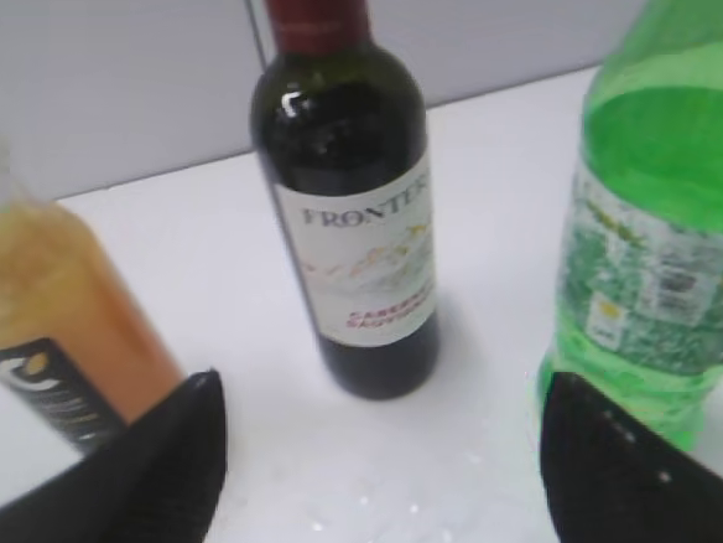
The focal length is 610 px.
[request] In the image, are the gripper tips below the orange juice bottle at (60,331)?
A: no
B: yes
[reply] B
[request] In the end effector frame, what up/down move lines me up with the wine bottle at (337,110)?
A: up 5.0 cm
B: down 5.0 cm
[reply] A
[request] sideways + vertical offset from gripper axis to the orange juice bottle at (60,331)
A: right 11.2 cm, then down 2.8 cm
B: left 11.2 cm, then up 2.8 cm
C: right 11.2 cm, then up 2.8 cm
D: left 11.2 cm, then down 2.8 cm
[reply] D
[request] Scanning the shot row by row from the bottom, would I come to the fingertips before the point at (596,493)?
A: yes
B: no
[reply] B
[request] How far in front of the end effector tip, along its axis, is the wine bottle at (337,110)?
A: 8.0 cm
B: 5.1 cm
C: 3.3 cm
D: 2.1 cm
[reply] A
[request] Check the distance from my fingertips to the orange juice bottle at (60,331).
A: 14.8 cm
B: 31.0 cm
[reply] A
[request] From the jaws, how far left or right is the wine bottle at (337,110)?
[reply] Left 1.2 cm.
